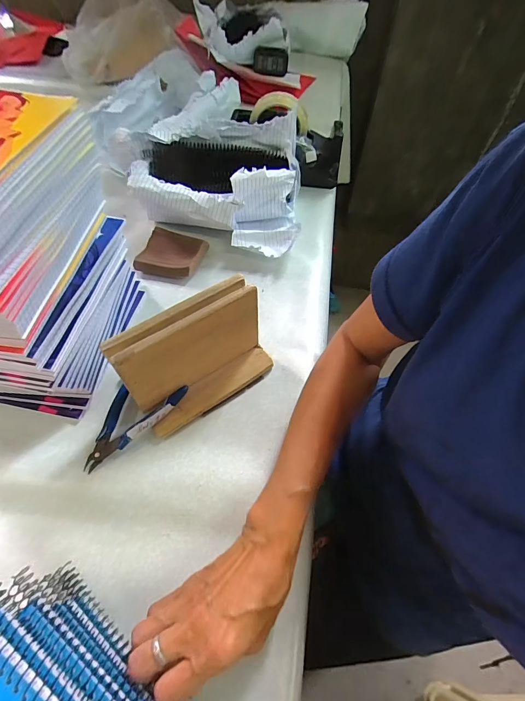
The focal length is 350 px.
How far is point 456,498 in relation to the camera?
0.249m

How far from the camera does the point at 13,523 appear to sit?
327 millimetres

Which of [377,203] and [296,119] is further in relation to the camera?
[377,203]

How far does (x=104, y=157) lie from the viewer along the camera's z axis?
0.669 m

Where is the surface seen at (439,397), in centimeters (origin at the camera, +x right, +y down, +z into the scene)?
(12.9, 3.4, 25.3)

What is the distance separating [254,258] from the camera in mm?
546

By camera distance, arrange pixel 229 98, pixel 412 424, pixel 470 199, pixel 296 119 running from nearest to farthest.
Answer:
pixel 470 199 → pixel 412 424 → pixel 296 119 → pixel 229 98

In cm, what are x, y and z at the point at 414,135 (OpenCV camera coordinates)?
(50.5, -71.2, 115.7)

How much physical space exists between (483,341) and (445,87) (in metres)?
1.225

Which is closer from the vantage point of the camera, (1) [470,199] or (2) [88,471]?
(1) [470,199]

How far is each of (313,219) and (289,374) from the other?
0.328 meters

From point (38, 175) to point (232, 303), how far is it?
193 millimetres

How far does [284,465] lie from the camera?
322 millimetres

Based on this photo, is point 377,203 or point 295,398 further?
point 377,203

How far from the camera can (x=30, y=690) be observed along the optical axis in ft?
0.604

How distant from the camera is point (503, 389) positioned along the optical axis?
0.203 metres

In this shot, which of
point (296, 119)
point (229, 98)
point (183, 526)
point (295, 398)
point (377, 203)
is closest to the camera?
point (183, 526)

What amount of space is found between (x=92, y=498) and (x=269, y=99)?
640 millimetres

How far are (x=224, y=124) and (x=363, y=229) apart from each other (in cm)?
107.9

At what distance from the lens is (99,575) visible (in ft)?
1.022

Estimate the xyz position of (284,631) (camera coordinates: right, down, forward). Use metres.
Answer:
(0.019, 0.243, 0.302)

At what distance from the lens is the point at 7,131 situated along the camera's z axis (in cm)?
28.9

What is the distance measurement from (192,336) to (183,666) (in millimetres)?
251
